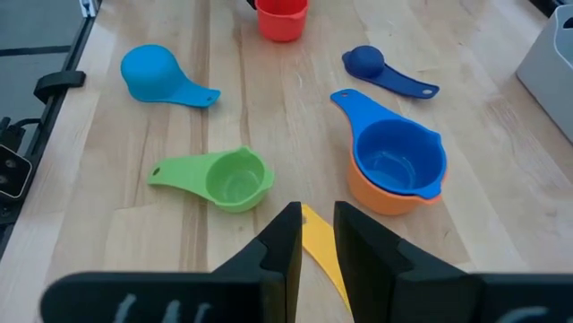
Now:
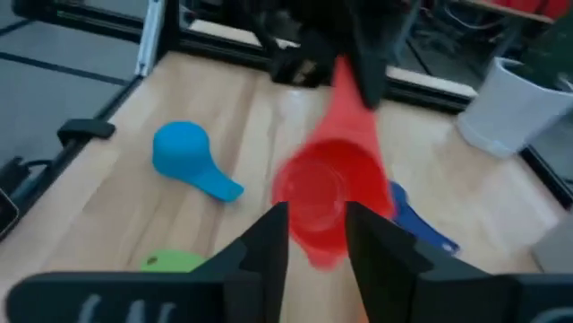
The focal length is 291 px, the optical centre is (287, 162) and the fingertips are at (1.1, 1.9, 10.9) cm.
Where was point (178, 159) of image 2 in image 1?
[152, 83]
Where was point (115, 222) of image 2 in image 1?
[115, 152]
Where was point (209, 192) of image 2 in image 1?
[190, 105]
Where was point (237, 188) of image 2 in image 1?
[214, 93]
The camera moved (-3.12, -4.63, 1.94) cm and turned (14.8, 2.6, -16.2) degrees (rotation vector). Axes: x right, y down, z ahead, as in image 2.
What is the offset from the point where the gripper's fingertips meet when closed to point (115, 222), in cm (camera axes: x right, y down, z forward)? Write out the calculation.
Same point in image 1: (115, 152)
Lens distortion: small
Corrected for the turn = (115, 152) rotated by (-14.8, -2.6, 16.2) degrees = (96, 176)
Disparity in y = 176 - 222 = -46 px
Pixels from centre = 176 - 162 = 14 px
Depth = (focal length * move down - pixels from centre * move ahead) / disparity = (291 * (-4.63) - 14 * 1.94) / (-46) = (-1347.33 - 27.16) / (-46) = -1374.49 / (-46) = 29.9 cm
Right of the camera ≈ -17.9 cm
Down from the camera ≈ 6.1 cm
Offset = (right, down, depth) - fingertips = (-17.9, 6.1, 29.9) - (1.1, 1.9, 10.9) = (-19.0, 4.2, 19.0) cm
Is that point where the fingertips would close? no
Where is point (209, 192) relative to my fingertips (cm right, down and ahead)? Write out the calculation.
Same point in image 1: (190, 105)
Lens distortion: small
Corrected for the turn = (190, 105) rotated by (-14.8, -2.6, 16.2) degrees = (187, 153)
Disparity in y = 153 - 192 = -39 px
Pixels from centre = 153 - 162 = -9 px
Depth = (focal length * move down - pixels from centre * move ahead) / disparity = (291 * (-4.63) - (-9) * 1.94) / (-39) = (-1347.33 - (-17.46)) / (-39) = -1329.87 / (-39) = 34.1 cm
Right of the camera ≈ -9.3 cm
Down from the camera ≈ 3.5 cm
Offset = (right, down, depth) - fingertips = (-9.3, 3.5, 34.1) - (1.1, 1.9, 10.9) = (-10.4, 1.6, 23.2) cm
Is that point where the fingertips would close? no
